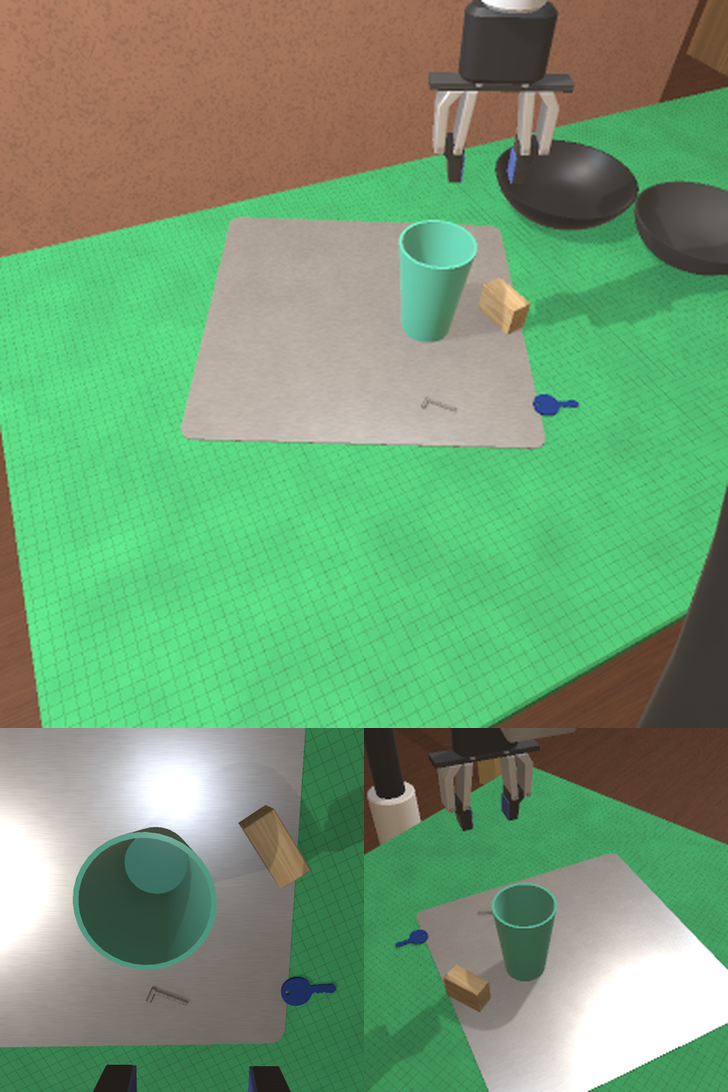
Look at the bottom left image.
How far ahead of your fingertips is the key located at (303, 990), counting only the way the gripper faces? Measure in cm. 21.9 cm.
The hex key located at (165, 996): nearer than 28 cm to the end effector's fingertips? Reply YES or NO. YES.
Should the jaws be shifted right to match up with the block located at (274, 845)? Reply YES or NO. YES.
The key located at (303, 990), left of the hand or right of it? Right.
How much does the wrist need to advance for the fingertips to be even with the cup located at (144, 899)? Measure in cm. 19.5 cm.
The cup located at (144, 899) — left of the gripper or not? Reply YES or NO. YES.
